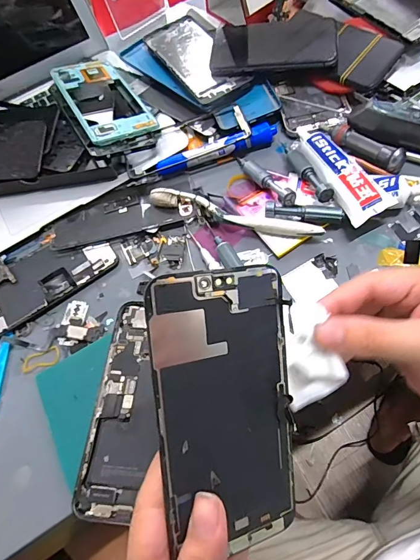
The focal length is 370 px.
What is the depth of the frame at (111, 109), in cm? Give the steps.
Edge pixels: (78, 62), (126, 141)
Physical size parallel to the image plane ≈ 10.8 cm
Size in pixels = √((126 - 78)² + (141 - 62)²) = 92 px
Distance = focal length × physical size / size in pixels = 370 × 10.8 / 92 = 43.4 cm
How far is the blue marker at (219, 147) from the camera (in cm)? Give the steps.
Edge pixels: (157, 174), (277, 130)
Physical size parallel to the image plane ≈ 13.9 cm
Size in pixels = √((277 - 157)² + (174 - 130)²) = 128 px
Distance = focal length × physical size / size in pixels = 370 × 13.9 / 128 = 40.2 cm
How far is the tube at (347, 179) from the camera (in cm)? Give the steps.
Edge pixels: (318, 131), (376, 216)
Physical size parallel to the image plane ≈ 10.1 cm
Size in pixels = √((376 - 318)² + (216 - 131)²) = 103 px
Distance = focal length × physical size / size in pixels = 370 × 10.1 / 103 = 36.3 cm
